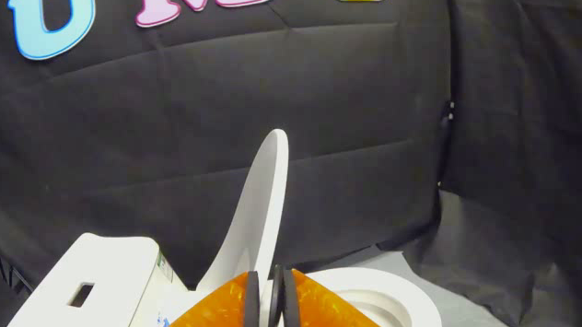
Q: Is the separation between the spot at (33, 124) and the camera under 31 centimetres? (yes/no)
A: no
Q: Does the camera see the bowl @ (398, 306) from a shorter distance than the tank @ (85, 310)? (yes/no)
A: no
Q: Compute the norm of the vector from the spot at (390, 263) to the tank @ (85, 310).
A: The distance is about 1027 millimetres.
